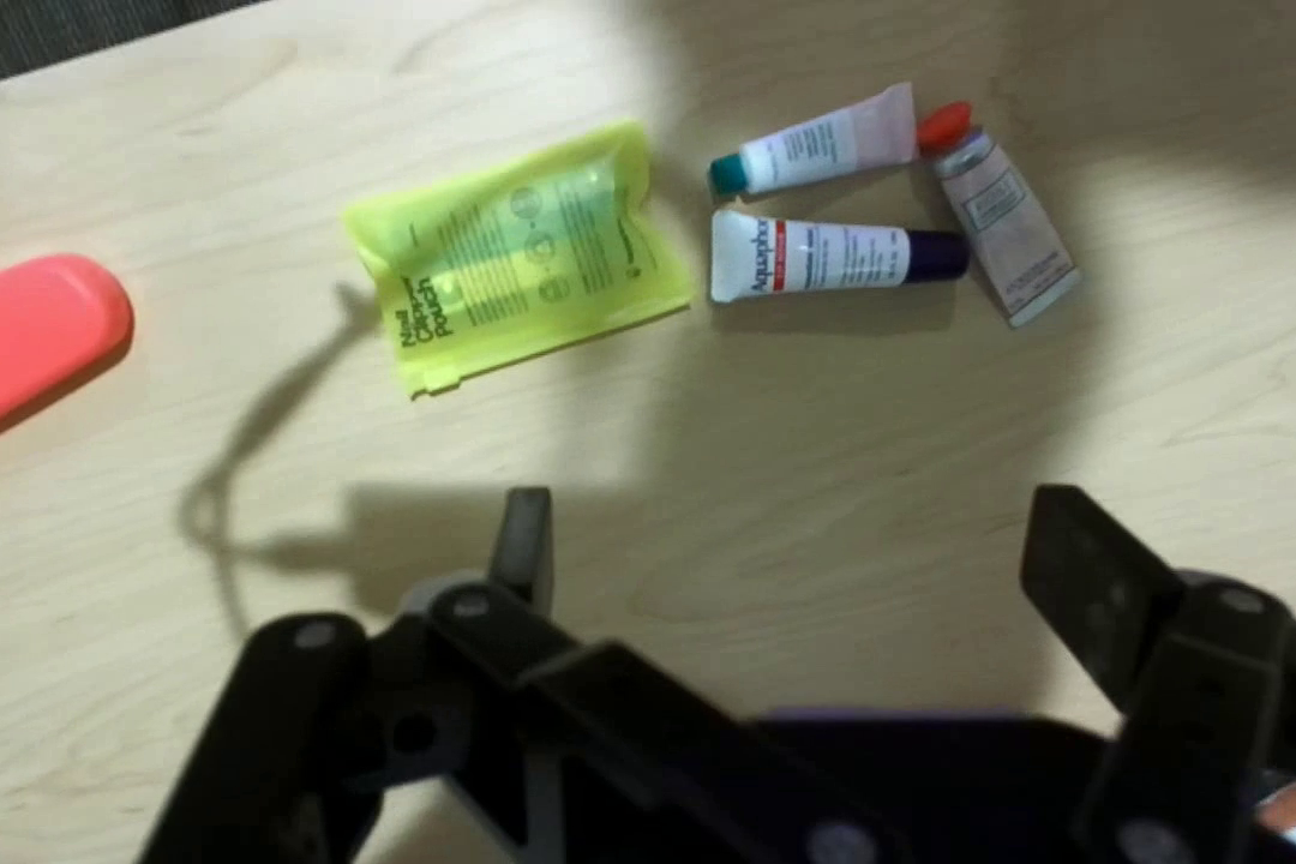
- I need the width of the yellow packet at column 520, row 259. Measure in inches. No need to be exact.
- Somewhere near 2 in.
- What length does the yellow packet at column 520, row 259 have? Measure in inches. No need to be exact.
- It's 3 in long.
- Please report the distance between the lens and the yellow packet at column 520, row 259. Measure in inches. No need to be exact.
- 11 in from the camera.
